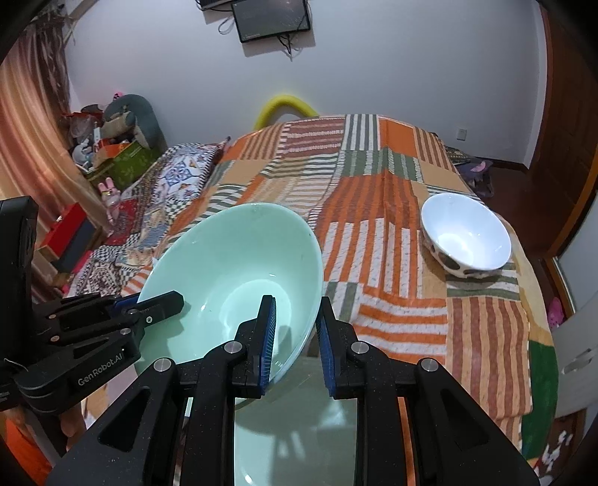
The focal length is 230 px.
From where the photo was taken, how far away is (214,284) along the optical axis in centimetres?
17.7

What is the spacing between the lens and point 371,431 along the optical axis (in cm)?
4.1

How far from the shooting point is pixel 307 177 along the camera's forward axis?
520 mm

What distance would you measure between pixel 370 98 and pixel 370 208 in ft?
4.07

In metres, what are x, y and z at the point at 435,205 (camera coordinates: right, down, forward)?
(0.206, -0.062, 0.283)

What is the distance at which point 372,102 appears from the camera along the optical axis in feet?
3.86

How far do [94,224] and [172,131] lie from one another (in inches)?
36.33

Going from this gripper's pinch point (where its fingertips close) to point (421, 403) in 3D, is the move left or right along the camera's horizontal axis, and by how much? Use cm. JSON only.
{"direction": "right", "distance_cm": 3.8}

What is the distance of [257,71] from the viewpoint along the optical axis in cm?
107.0

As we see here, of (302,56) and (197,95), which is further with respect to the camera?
(197,95)

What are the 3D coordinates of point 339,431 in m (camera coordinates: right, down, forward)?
(0.043, 0.169, 0.161)

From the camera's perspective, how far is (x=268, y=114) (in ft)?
4.16

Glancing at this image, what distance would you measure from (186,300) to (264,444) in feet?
0.54

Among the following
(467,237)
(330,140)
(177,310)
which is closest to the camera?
(177,310)

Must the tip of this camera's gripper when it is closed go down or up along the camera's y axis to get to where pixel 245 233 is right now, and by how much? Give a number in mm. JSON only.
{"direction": "up", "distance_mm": 48}

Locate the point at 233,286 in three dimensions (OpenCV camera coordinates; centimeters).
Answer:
(-4.7, 3.0, 17.7)

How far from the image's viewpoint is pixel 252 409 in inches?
7.79

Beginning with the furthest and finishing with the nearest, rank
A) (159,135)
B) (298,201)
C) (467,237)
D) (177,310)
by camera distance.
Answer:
(159,135)
(298,201)
(467,237)
(177,310)

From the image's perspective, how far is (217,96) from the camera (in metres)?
1.19

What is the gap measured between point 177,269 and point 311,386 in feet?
0.54

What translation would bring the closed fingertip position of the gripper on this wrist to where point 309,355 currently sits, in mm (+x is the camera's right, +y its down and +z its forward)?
(16, 74, 93)

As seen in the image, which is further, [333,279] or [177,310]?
[333,279]

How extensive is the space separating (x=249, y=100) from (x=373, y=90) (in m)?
0.78

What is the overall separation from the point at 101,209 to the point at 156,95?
891 millimetres

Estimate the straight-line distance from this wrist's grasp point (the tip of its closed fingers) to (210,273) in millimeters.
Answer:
85

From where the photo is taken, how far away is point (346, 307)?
0.800ft

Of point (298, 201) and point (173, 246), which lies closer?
point (173, 246)
